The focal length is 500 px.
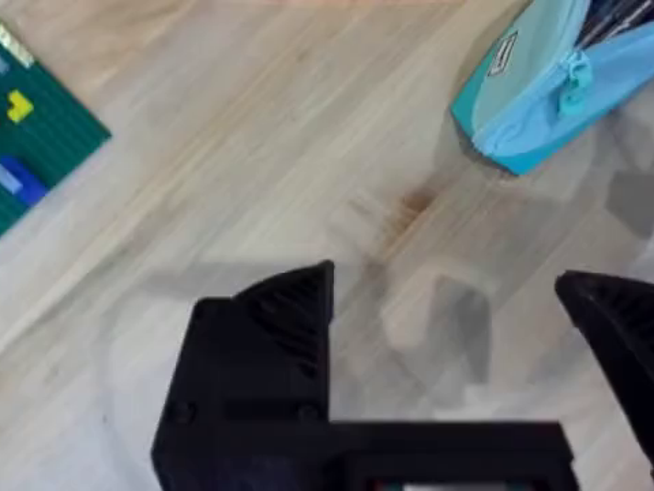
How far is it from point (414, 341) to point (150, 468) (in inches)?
7.71

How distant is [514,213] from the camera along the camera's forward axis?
1.229 feet

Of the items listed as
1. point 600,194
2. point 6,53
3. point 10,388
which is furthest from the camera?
point 600,194

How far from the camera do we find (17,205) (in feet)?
1.118

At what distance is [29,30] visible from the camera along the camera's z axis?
36.2 centimetres

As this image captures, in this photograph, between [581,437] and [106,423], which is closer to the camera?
[106,423]

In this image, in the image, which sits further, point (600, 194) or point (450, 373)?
point (600, 194)

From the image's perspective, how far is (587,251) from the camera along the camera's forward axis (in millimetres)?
376

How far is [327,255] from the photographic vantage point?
0.357 m

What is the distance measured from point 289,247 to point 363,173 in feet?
0.254

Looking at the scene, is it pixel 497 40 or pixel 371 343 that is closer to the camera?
pixel 371 343

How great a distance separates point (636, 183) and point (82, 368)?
1.414 ft

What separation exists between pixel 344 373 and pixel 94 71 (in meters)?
0.280

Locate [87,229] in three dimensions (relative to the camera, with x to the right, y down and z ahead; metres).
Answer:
(-0.164, -0.011, 0.345)

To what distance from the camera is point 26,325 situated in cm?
33.2

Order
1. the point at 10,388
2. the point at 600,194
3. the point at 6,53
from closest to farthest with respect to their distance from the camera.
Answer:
the point at 10,388, the point at 6,53, the point at 600,194

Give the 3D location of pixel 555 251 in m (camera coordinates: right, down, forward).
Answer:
(0.173, 0.005, 0.373)

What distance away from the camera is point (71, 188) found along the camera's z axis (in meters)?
0.348

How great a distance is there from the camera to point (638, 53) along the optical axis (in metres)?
0.312

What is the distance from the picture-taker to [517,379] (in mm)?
356

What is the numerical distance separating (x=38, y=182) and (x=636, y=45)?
393 mm

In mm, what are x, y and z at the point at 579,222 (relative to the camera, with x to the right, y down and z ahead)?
(194, -17, 379)

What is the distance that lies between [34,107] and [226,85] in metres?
0.133
